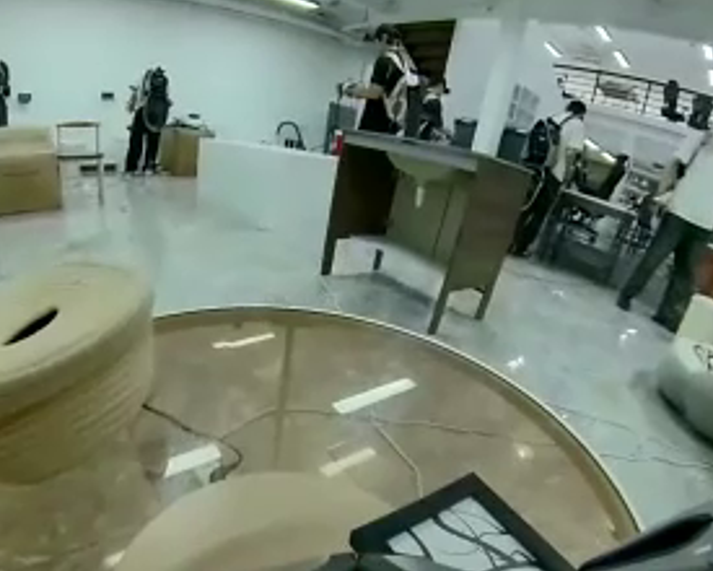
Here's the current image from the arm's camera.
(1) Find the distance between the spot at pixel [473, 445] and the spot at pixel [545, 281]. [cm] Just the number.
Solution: 312
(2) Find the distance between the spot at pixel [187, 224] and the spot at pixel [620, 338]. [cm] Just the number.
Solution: 311
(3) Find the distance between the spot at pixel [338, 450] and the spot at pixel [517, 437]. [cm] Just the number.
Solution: 24
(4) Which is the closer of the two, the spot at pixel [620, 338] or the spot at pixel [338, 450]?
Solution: spot at pixel [338, 450]
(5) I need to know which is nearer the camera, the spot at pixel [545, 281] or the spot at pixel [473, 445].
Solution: spot at pixel [473, 445]
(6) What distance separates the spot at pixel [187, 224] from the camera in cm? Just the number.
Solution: 283
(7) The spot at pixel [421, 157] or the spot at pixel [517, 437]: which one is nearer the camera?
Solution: spot at pixel [517, 437]
